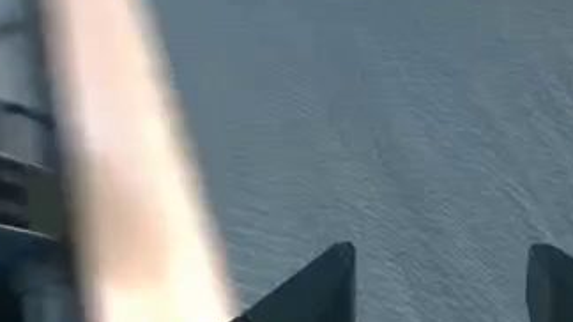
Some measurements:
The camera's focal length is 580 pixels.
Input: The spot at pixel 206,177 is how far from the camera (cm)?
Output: 29.7 cm
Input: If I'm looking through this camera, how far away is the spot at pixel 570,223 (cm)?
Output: 20.1 cm
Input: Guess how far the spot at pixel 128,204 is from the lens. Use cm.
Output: 31.6 cm
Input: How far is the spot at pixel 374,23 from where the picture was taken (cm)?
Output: 28.1 cm
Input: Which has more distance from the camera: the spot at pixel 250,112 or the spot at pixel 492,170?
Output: the spot at pixel 250,112
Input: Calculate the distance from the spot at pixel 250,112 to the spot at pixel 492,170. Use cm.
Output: 12.8 cm
